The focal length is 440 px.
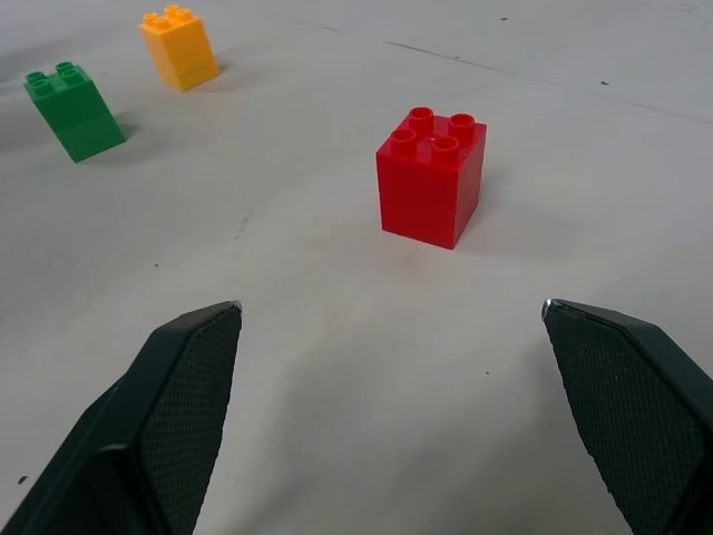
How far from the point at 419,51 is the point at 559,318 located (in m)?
0.247

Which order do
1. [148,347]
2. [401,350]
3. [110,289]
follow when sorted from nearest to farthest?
[148,347] → [401,350] → [110,289]

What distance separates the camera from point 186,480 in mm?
69

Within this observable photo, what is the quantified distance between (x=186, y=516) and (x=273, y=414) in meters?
0.056

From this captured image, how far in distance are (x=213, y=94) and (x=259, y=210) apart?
138mm

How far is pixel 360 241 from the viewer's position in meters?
0.173

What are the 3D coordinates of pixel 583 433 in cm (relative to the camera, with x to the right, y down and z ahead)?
(4.5, 3.2, 8.6)

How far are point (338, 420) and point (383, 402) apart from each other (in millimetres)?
14

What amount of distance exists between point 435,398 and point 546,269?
63mm

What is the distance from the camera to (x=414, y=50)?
29.1 cm

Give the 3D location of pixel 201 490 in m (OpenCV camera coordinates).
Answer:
(-0.026, 0.038, 0.075)

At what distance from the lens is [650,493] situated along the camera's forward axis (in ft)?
0.220

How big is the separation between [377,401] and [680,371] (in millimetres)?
76

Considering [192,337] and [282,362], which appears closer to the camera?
[192,337]

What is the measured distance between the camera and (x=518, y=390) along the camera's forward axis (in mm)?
118

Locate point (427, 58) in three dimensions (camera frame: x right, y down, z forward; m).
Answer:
(0.047, -0.134, 0.280)

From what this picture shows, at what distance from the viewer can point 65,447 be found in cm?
5.8

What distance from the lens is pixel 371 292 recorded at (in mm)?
155

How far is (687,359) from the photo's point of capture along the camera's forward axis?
0.224 ft

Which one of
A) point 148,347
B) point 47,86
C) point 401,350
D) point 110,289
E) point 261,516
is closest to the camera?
point 148,347

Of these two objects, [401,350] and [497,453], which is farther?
[401,350]

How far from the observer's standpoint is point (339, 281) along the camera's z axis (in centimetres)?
16.0

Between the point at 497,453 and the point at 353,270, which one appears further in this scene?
the point at 353,270
